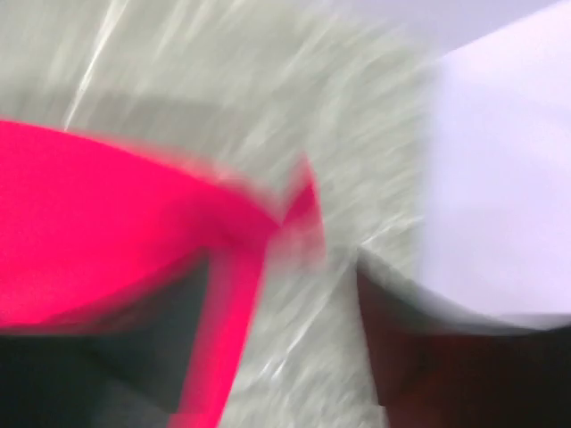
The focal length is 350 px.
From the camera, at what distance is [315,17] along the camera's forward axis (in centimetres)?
33.3

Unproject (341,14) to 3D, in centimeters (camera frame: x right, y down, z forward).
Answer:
(4.9, -19.7, 34.7)

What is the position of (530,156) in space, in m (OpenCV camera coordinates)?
(0.244, -0.057, 0.355)

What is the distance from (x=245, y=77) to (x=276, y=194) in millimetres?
107

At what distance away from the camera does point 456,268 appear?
1.367 feet

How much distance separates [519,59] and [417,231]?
0.705 ft

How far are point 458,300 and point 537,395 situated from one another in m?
0.41

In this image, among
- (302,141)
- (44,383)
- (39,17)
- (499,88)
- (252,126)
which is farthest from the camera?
(499,88)

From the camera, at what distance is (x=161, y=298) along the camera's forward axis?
0.10 meters

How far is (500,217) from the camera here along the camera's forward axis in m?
0.38

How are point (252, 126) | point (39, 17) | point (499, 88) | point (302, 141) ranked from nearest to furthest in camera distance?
1. point (39, 17)
2. point (252, 126)
3. point (302, 141)
4. point (499, 88)

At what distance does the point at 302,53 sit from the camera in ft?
1.08

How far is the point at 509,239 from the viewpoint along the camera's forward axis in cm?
36.6

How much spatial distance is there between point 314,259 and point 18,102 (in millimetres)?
266

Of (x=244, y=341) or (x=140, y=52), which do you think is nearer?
(x=140, y=52)

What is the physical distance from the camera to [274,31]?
315 millimetres

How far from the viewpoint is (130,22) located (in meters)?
0.26

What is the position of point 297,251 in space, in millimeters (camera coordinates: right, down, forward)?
(5, 38, 341)

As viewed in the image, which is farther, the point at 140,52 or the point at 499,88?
the point at 499,88

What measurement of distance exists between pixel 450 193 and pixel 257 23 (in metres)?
0.29

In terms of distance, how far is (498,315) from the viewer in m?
0.37

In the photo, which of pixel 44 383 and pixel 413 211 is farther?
pixel 413 211

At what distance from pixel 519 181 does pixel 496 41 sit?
0.550ft
